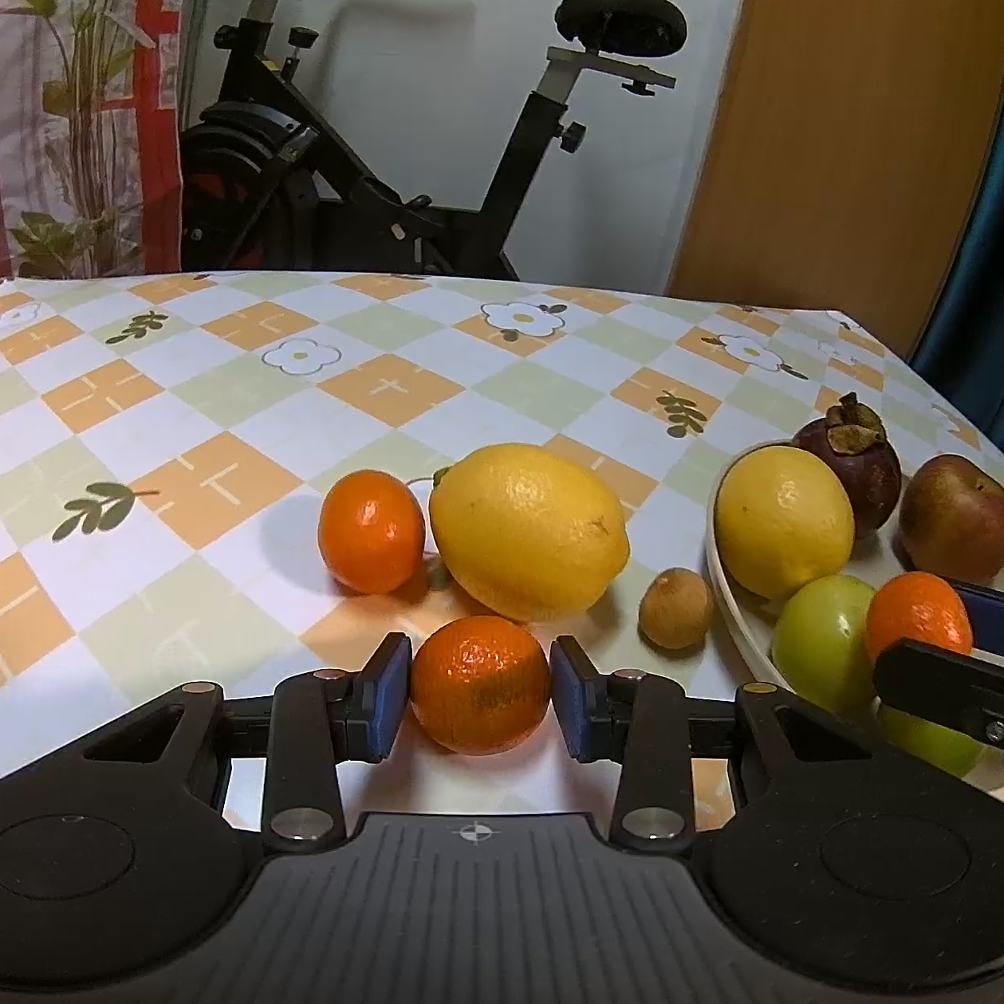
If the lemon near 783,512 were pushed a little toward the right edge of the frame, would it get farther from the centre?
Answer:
yes
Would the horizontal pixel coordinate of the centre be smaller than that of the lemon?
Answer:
yes
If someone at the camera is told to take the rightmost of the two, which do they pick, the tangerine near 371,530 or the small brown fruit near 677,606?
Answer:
the small brown fruit
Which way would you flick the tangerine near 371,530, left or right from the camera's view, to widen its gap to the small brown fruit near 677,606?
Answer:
left
